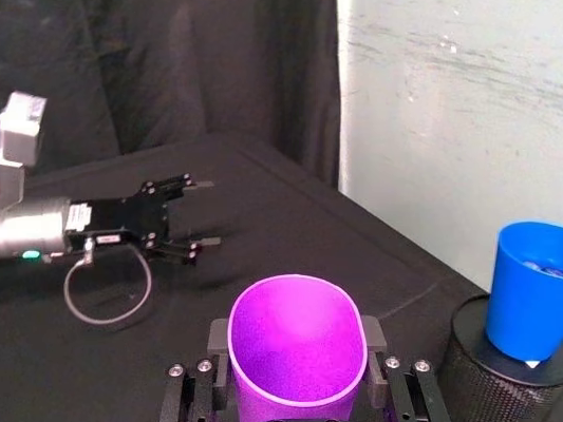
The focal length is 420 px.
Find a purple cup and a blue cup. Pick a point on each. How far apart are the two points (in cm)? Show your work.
Purple cup: pixel (297, 339), depth ~ 17.1 cm
Blue cup: pixel (547, 275), depth ~ 23.9 cm
Gap in the image plane ~ 15.1 cm
Depth gap = 23.9 - 17.1 = 6.8 cm
Distance = sqrt(gap in the image plane**2 + depth gap**2) = sqrt(15.1**2 + 6.8**2) = 16.6 cm
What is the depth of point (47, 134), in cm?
75.6
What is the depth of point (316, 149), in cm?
103.9
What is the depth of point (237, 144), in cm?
85.0
